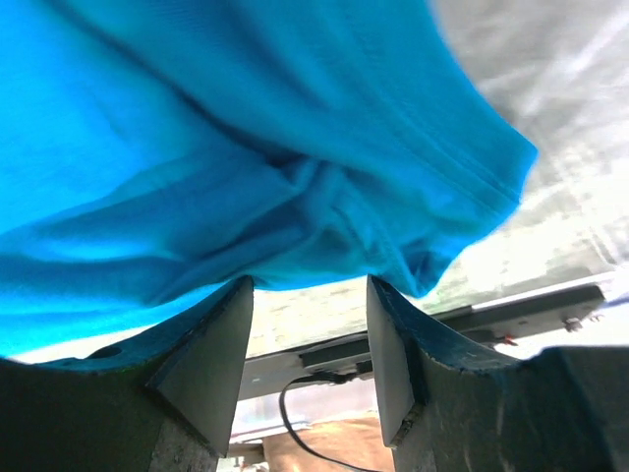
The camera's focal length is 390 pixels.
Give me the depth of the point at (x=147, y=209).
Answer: 10.6 centimeters
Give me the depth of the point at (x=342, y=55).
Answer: 7.7 centimeters
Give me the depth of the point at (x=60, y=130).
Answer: 8.1 centimeters
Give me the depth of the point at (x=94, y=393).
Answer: 4.8 centimeters
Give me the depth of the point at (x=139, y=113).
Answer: 8.1 centimeters
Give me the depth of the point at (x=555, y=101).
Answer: 9.7 centimeters
